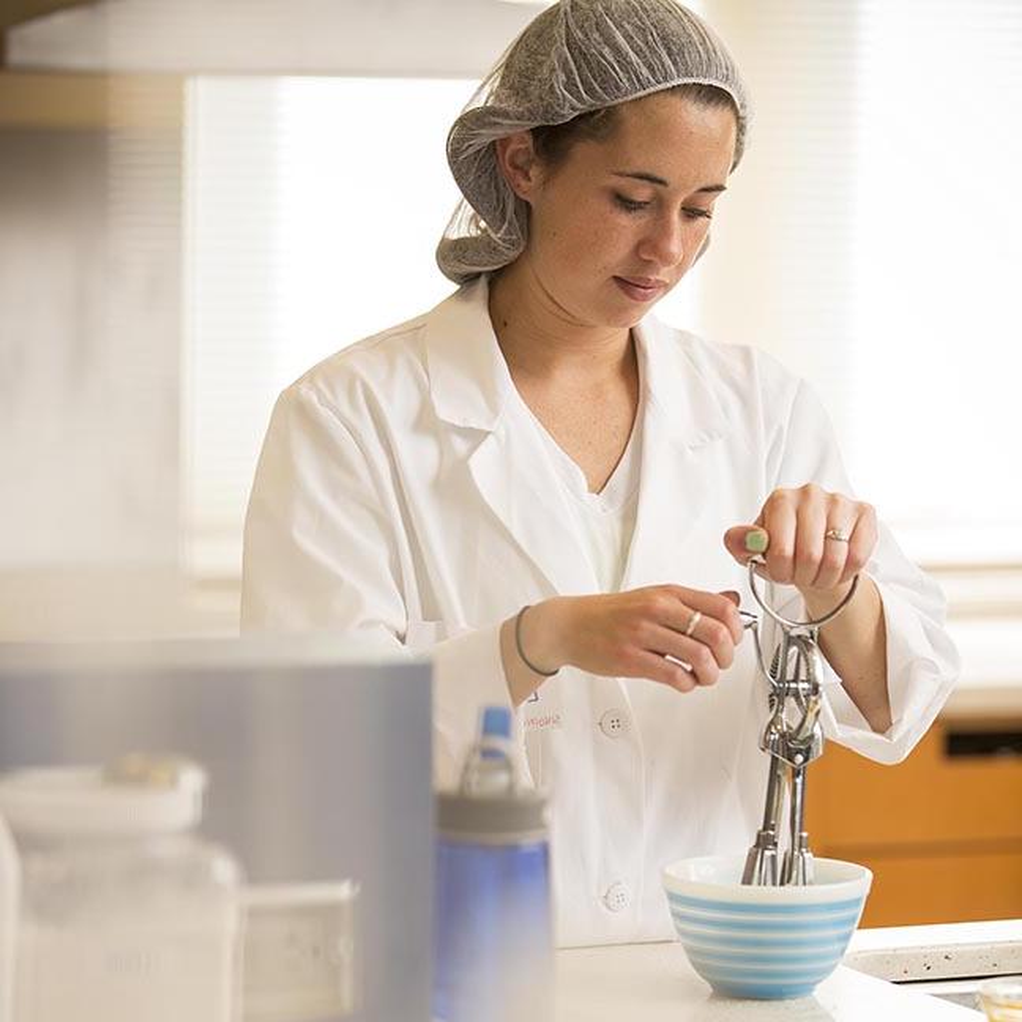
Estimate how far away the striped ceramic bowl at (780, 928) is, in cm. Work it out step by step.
Edge pixels: (663, 884), (871, 884)
Physical size ≈ 12.5 cm
Apparent size = 871 − 663 = 208 px
Focal length ≈ 3200 px
Distance from the camera = focal length × physical size / apparent size = 3200 × 12.5 / 208 = 192.3 cm
